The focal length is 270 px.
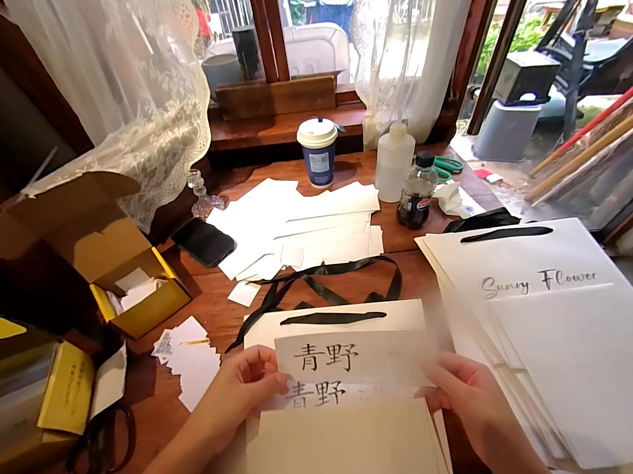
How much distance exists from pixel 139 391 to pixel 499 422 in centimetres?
46.3

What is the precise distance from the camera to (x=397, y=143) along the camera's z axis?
1.762 feet

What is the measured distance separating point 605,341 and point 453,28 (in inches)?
24.53

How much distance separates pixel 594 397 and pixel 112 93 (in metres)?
1.04

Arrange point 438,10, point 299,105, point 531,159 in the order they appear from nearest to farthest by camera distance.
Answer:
point 438,10
point 299,105
point 531,159

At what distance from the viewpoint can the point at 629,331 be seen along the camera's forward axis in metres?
0.38

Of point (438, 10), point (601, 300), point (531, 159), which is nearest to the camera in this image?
point (601, 300)

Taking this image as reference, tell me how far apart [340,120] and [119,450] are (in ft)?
2.59

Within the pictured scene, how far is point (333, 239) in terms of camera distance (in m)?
0.55

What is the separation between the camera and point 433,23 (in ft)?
1.86

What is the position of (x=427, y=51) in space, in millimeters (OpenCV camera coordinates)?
(250, -415, 603)

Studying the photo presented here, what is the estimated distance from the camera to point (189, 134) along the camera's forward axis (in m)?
0.61

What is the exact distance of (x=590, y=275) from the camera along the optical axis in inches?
17.10

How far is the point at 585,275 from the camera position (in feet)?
1.43

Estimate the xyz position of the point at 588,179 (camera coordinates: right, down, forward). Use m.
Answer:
(1.594, -0.335, 1.576)

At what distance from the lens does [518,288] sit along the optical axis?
43.1 cm

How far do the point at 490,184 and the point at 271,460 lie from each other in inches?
86.58

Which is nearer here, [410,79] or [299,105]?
[410,79]

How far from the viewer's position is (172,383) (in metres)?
0.40

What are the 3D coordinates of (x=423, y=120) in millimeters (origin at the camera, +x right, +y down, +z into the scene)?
(277, -303, 697)

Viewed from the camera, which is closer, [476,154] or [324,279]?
[324,279]

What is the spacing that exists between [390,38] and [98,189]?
651 millimetres

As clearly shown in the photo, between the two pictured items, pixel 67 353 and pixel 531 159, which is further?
pixel 531 159
